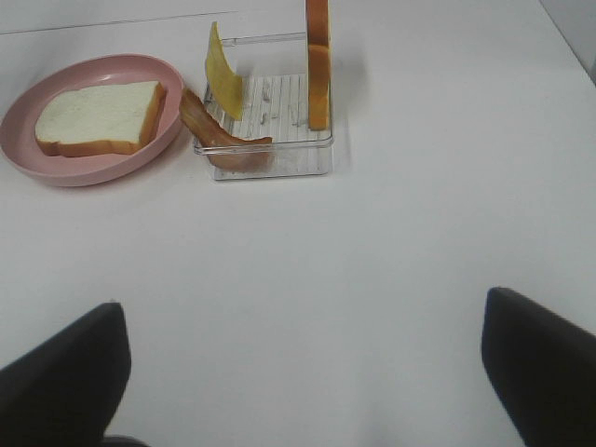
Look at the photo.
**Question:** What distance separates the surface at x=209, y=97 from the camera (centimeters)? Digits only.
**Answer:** 49.3

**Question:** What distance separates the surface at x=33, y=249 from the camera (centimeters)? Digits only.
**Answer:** 44.1

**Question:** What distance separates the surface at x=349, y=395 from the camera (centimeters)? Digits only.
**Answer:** 32.9

